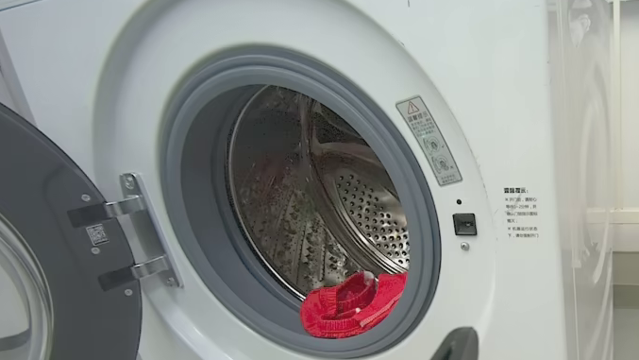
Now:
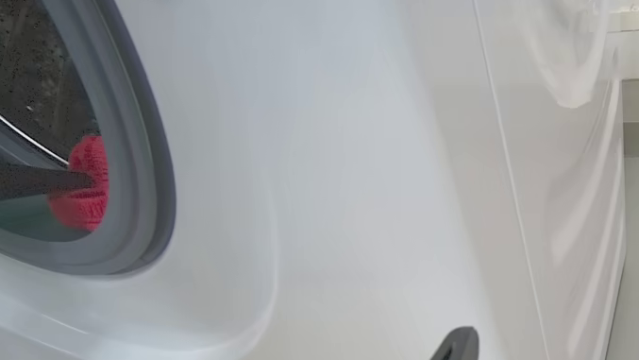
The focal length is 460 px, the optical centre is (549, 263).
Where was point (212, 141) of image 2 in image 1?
[459, 299]
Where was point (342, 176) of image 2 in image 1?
[521, 315]
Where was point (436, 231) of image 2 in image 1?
[552, 337]
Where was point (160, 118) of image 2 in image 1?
[436, 288]
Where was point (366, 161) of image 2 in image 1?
[533, 311]
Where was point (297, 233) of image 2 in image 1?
[492, 337]
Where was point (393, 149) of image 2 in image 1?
[545, 308]
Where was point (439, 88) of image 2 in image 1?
[562, 289]
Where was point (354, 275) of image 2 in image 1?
[510, 355]
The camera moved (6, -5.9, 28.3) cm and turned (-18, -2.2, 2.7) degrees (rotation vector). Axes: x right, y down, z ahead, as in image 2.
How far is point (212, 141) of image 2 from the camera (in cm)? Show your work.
Match in image 1: (459, 299)
Lens distortion: small
Corrected for the turn = (459, 299) rotated by (18, 2.2, -2.7) degrees = (474, 157)
Shift in x = 474 - 212 = 262 px
Pixels from centre = 474 - 549 = -75 px
Depth = (focal length * move right - pixels from centre * move ahead) / shift = (460 * 6 - (-75) * 28.3) / 262 = (2760 - (-2122.5)) / 262 = 4882.5 / 262 = 18.6 cm
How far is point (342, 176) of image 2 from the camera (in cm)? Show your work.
Match in image 1: (521, 315)
Lens distortion: small
Corrected for the turn = (521, 315) rotated by (18, 2.2, -2.7) degrees = (538, 170)
Shift in x = 538 - 342 = 196 px
Pixels from centre = 538 - 549 = -11 px
Depth = (focal length * move right - pixels from centre * move ahead) / shift = (460 * 6 - (-11) * 28.3) / 196 = (2760 - (-311.3)) / 196 = 3071.3 / 196 = 15.7 cm
